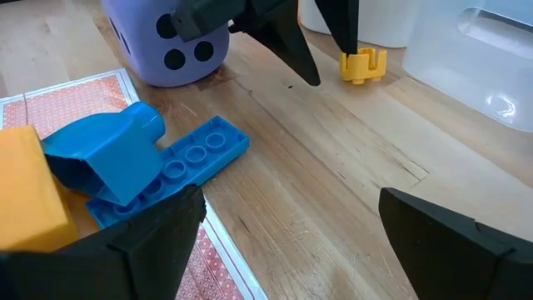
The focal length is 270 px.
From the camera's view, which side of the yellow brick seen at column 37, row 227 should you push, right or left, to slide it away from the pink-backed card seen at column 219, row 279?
right
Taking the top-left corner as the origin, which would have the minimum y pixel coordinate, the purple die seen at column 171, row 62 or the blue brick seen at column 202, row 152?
the purple die
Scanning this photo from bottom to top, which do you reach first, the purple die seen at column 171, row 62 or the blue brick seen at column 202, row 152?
the blue brick
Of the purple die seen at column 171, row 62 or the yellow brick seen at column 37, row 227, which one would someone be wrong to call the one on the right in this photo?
the yellow brick
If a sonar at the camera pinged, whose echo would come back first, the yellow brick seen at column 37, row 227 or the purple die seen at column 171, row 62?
the yellow brick
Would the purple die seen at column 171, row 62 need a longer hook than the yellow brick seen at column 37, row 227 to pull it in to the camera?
yes
